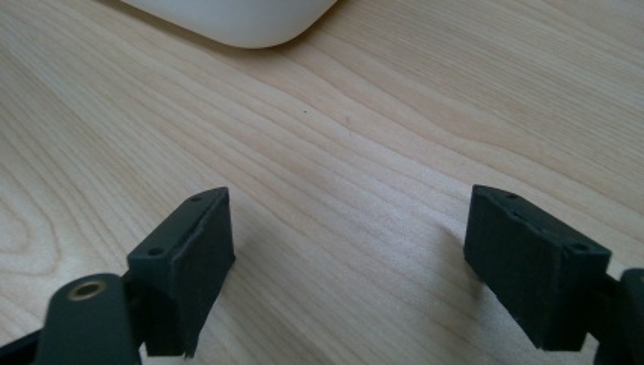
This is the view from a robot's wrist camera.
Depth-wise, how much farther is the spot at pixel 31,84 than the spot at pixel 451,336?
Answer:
4.8 centimeters
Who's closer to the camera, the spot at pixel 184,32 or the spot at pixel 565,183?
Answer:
the spot at pixel 565,183
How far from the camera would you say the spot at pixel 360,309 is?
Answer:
9.8 centimeters
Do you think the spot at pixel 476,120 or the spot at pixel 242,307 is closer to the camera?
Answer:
the spot at pixel 242,307
